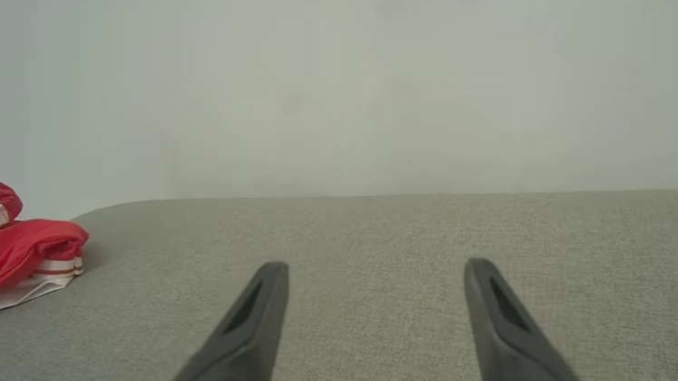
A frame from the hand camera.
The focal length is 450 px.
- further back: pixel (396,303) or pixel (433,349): pixel (396,303)
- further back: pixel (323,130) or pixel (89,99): pixel (89,99)
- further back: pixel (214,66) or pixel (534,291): pixel (214,66)
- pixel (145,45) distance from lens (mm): 682
